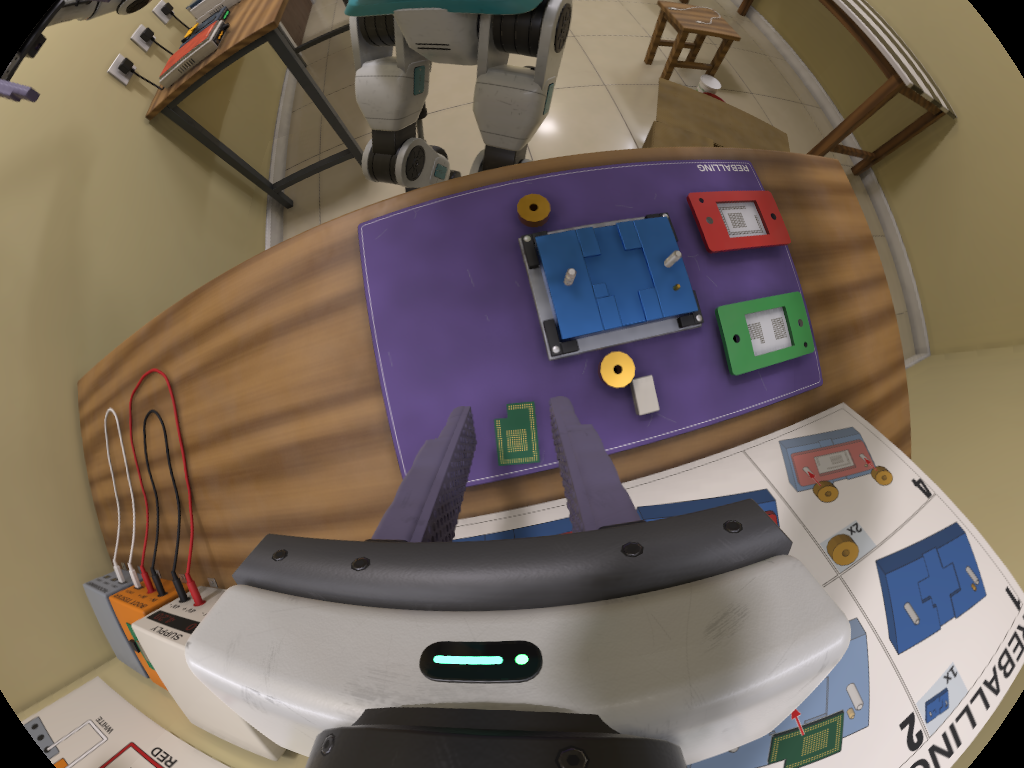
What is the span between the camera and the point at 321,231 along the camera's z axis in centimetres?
27.6

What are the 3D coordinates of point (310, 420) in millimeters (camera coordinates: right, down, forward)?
(-171, 31, 272)

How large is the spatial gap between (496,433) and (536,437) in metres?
0.029

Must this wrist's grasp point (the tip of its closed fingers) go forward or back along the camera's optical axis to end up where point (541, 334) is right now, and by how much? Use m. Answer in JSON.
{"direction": "forward", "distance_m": 0.050}

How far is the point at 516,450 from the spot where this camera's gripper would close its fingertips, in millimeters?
53

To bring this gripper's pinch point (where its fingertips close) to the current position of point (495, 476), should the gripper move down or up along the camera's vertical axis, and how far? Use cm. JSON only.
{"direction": "down", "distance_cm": 4.6}

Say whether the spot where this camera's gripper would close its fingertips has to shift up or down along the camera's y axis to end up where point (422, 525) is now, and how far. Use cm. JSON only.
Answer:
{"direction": "down", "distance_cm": 2.1}

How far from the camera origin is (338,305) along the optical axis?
10.76 inches

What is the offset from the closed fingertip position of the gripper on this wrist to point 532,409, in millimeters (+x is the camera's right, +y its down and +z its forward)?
(14, -3, 47)

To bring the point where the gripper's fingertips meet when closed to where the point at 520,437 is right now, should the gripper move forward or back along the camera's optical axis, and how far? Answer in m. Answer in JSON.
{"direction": "forward", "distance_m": 0.047}

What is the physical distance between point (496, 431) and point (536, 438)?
29 millimetres

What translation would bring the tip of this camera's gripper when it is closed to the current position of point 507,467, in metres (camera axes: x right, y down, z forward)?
(-0.003, 0.039, 0.049)

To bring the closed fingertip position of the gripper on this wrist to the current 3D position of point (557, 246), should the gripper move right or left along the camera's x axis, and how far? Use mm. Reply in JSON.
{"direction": "right", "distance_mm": 31}

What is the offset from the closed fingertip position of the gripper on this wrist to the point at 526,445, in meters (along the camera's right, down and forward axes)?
(0.010, 0.022, 0.046)

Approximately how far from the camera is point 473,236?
10.30 inches

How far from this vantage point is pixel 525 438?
0.254m

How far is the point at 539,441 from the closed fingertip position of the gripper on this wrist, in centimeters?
5.6

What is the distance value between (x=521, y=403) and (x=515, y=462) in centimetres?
4.3

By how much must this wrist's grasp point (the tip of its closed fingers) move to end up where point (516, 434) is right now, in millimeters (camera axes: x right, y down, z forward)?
(3, 14, 47)

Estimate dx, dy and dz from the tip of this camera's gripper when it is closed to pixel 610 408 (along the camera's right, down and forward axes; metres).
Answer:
(0.071, -0.004, 0.047)
